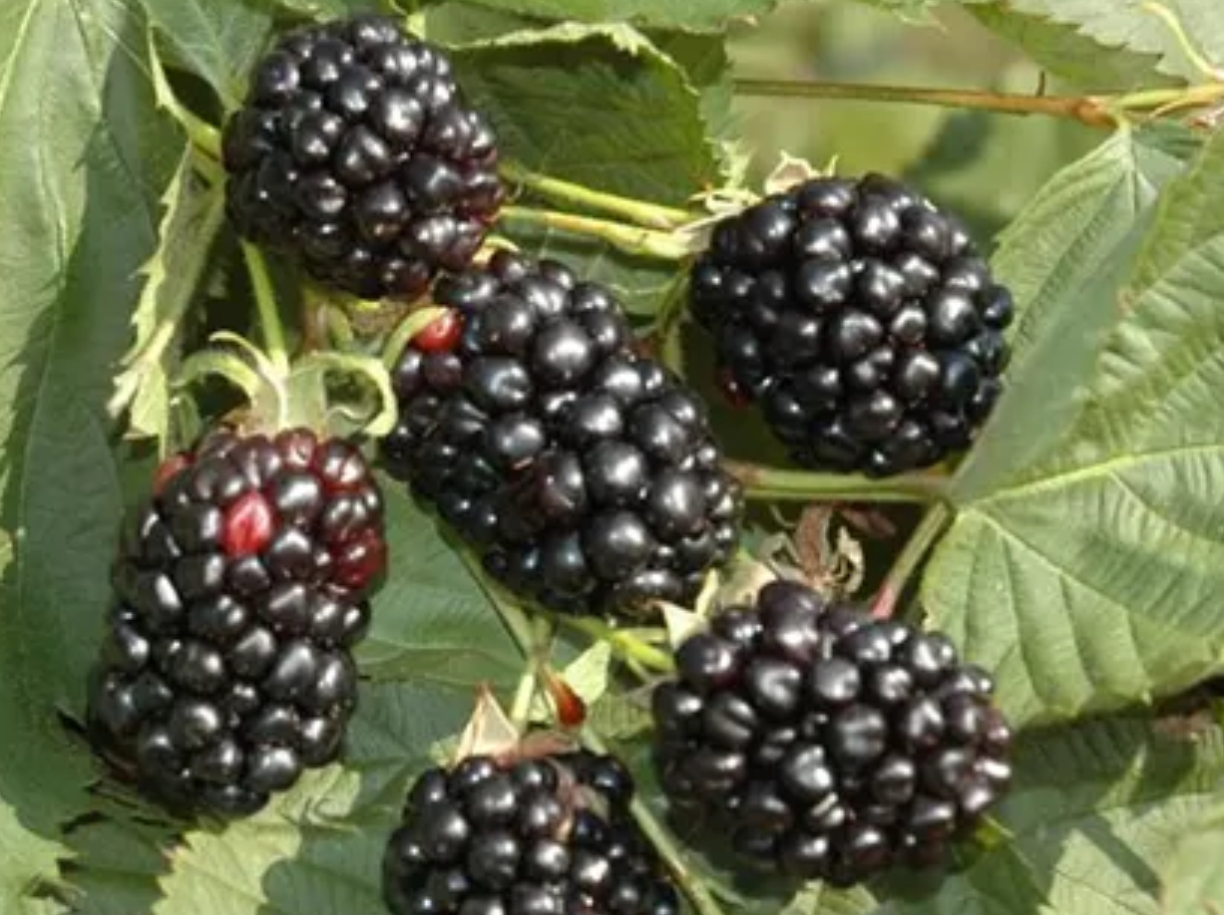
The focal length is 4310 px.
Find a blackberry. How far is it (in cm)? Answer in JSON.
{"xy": [237, 620], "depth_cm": 28.4}
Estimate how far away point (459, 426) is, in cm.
28.9
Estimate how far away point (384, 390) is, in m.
0.289
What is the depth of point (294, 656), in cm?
28.7
